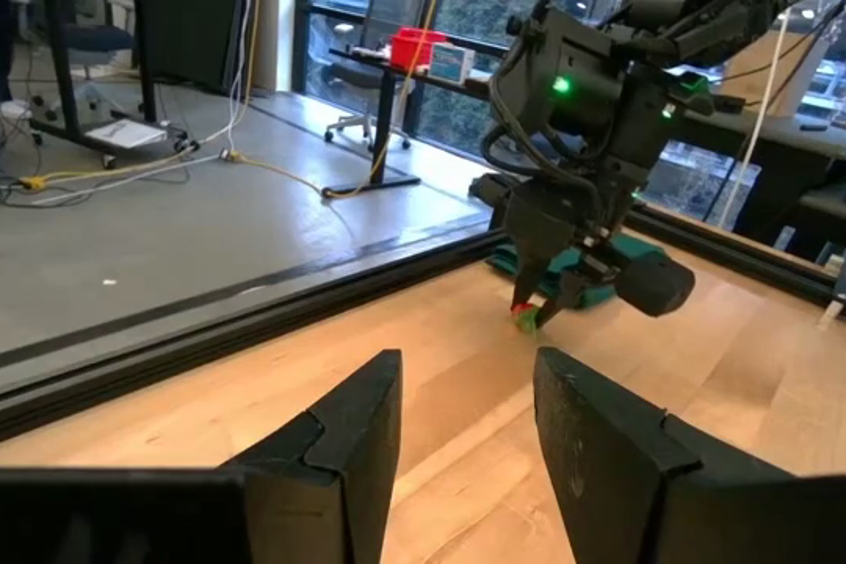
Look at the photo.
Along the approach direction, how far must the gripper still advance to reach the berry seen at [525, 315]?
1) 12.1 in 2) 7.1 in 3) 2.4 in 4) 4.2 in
1
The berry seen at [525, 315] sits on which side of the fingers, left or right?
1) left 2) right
2
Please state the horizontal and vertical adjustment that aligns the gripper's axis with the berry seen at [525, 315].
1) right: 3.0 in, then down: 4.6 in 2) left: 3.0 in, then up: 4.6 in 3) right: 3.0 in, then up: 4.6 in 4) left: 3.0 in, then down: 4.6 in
1
